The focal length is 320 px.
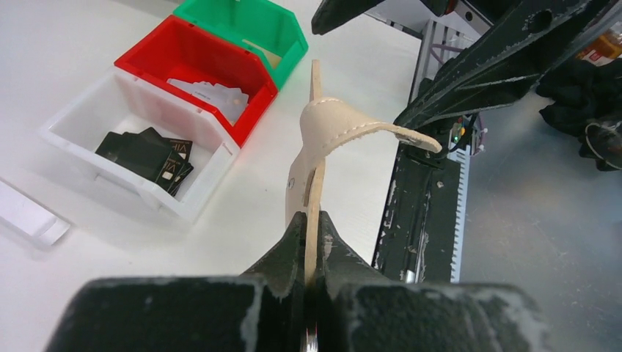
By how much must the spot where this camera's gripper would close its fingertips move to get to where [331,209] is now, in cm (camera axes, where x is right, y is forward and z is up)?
(2.5, 31.0, -2.8)

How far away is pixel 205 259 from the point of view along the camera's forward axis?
0.388 meters

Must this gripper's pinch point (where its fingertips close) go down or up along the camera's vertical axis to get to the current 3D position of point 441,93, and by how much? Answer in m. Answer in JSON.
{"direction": "up", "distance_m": 0.060}

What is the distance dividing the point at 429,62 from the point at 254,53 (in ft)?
1.284

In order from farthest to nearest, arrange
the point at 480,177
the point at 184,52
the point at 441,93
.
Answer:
the point at 480,177 → the point at 184,52 → the point at 441,93

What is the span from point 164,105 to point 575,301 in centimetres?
66.0

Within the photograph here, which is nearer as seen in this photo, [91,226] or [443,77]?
[443,77]

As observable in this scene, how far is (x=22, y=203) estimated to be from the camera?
0.351 metres

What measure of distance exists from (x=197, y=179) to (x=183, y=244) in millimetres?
83

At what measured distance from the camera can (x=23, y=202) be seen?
13.84 inches

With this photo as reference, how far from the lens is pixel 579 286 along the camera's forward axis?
49.8cm

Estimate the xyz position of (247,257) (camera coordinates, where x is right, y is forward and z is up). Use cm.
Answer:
(-8.7, 40.1, -10.1)

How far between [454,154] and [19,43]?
70.2 cm

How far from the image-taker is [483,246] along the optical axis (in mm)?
490

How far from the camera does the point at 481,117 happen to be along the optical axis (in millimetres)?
623

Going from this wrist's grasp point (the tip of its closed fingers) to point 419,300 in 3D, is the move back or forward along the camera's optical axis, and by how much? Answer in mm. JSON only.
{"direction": "back", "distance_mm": 116}

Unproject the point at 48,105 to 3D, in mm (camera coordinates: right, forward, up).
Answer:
(-366, 429, 98)

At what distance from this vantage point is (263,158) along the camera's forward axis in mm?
469

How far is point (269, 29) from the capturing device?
21.39 inches

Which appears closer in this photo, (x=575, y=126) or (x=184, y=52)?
(x=184, y=52)

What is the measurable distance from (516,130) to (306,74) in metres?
0.431

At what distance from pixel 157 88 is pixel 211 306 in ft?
1.380

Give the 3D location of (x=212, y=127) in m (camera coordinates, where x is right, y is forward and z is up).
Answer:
(-0.130, 0.397, 0.061)

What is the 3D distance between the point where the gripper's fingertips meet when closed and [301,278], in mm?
76

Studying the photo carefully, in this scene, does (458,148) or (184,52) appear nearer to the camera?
(184,52)

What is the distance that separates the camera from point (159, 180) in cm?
40.4

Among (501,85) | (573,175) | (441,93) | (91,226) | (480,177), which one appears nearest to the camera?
(441,93)
